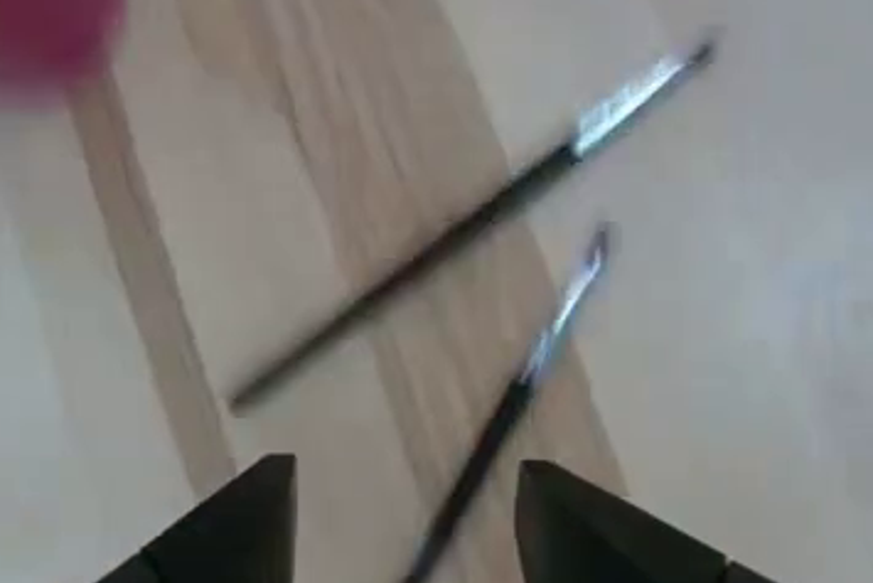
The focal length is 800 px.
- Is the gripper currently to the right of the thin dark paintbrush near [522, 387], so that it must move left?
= no
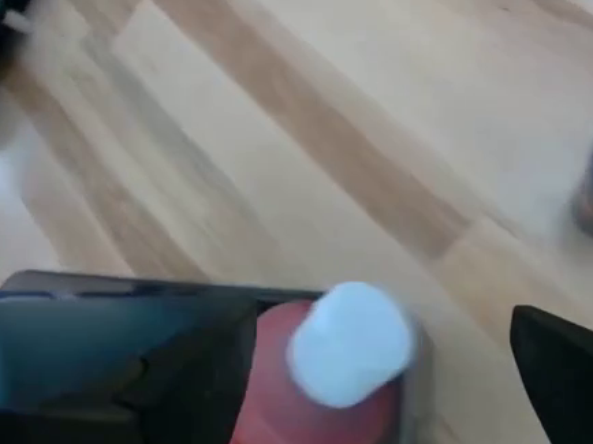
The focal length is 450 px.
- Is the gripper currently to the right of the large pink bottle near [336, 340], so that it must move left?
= yes
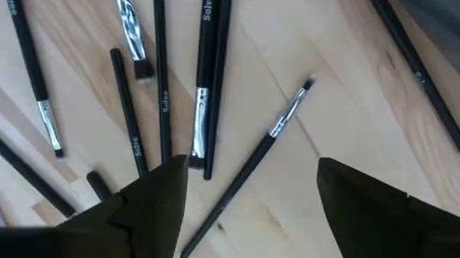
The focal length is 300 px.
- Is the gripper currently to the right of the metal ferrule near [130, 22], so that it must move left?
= yes
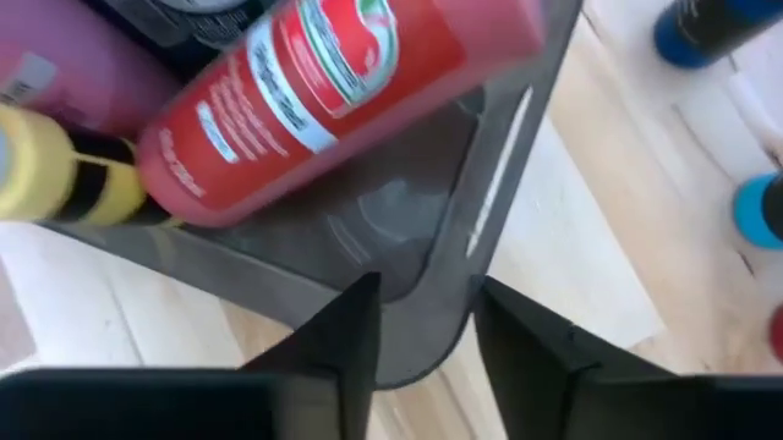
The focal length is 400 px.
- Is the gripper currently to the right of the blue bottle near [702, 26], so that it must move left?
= no
